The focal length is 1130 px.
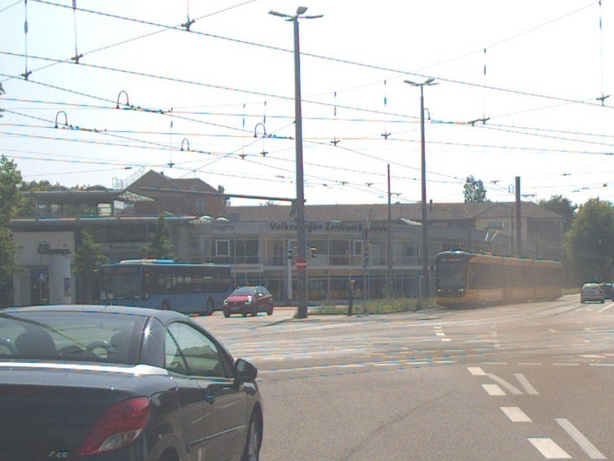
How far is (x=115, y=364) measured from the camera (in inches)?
227

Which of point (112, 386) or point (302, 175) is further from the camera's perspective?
point (302, 175)

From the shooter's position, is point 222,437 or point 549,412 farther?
point 549,412

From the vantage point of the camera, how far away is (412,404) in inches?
593

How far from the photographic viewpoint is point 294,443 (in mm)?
11567

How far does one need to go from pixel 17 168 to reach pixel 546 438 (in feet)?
237

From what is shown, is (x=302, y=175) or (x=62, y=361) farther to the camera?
(x=302, y=175)

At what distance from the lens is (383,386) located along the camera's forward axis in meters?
17.4

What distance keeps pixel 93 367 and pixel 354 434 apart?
6491 millimetres

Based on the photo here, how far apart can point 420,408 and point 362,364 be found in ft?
22.2

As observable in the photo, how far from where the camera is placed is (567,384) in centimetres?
1772

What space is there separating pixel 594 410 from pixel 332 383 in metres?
4.71

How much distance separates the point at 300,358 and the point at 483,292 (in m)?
49.5

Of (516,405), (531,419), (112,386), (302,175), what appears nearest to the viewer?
(112,386)

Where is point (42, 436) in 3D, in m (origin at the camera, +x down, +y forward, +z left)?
(0.97, 5.66, 1.30)

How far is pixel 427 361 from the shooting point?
22.1m

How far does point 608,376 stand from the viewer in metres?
18.7

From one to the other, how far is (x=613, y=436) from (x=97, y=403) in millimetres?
7718

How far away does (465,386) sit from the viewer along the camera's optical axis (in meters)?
17.3

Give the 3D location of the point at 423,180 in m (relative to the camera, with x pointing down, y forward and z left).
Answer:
(-3.14, 75.09, -7.71)

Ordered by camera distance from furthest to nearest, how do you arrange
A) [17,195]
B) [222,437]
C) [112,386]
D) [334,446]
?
[17,195]
[334,446]
[222,437]
[112,386]

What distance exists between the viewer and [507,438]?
1186 cm

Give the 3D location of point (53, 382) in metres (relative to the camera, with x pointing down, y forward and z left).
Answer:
(0.73, 5.75, 1.26)
